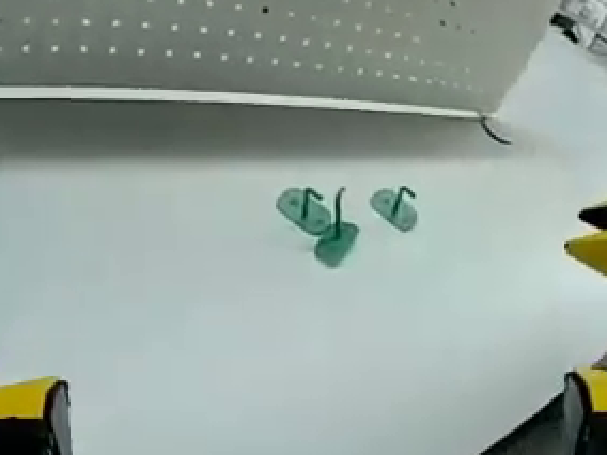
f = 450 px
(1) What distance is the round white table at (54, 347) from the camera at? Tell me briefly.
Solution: Around 224 millimetres.
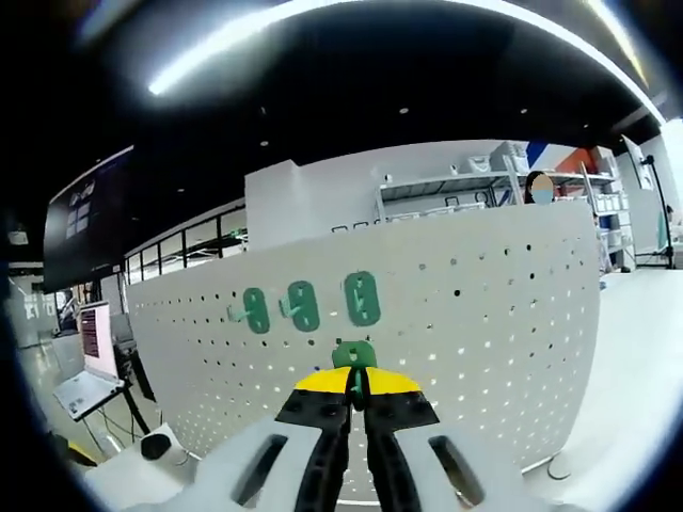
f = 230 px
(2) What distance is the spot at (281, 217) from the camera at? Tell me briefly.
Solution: Around 2692 millimetres.
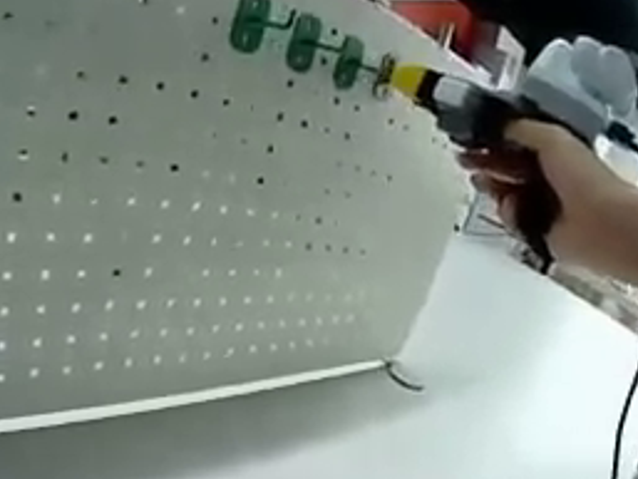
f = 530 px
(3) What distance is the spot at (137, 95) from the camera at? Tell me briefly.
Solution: Around 301 millimetres.
